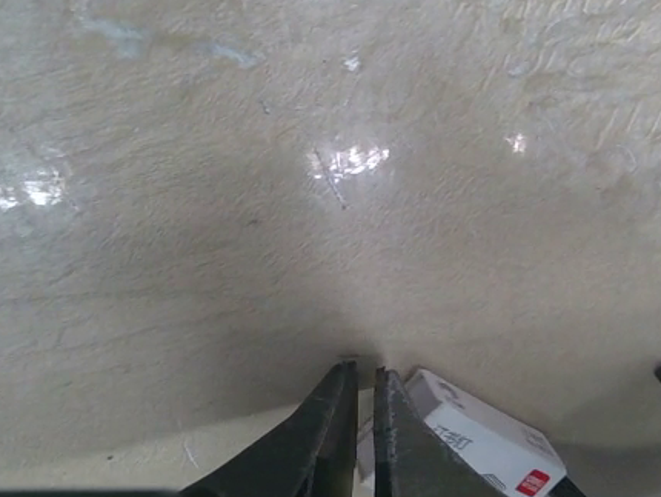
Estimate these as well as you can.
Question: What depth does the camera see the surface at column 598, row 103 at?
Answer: 0.132 m

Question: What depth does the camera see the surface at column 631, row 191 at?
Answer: 0.144 m

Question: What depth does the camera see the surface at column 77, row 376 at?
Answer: 0.134 m

